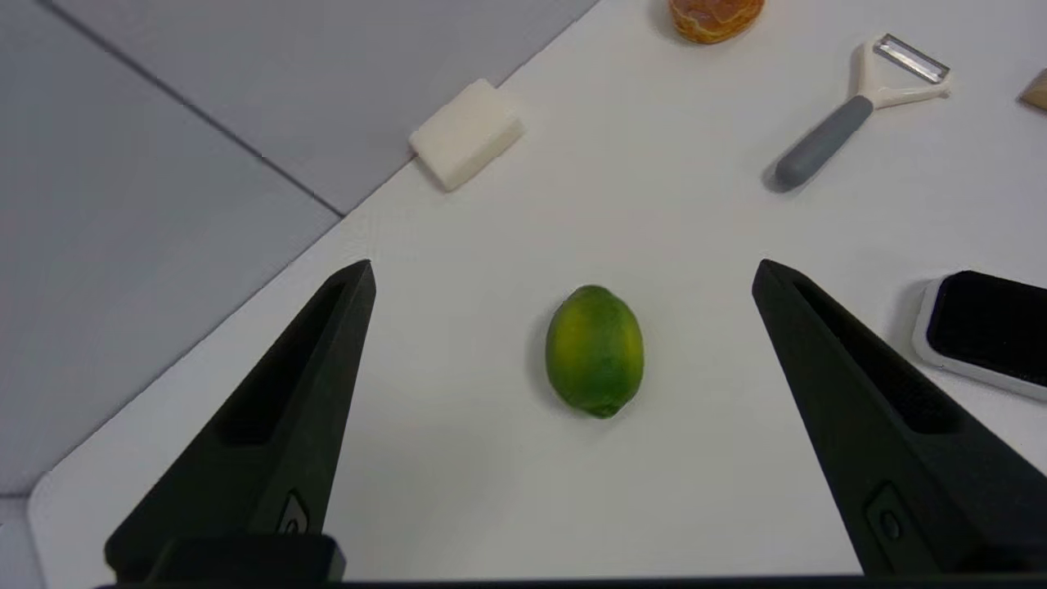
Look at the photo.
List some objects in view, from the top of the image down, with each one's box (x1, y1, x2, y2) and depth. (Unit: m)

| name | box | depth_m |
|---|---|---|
| grey vegetable peeler | [775, 34, 951, 189] | 0.371 |
| white sponge | [409, 79, 524, 191] | 0.441 |
| black and white device | [913, 271, 1047, 401] | 0.312 |
| green lime | [546, 286, 644, 418] | 0.329 |

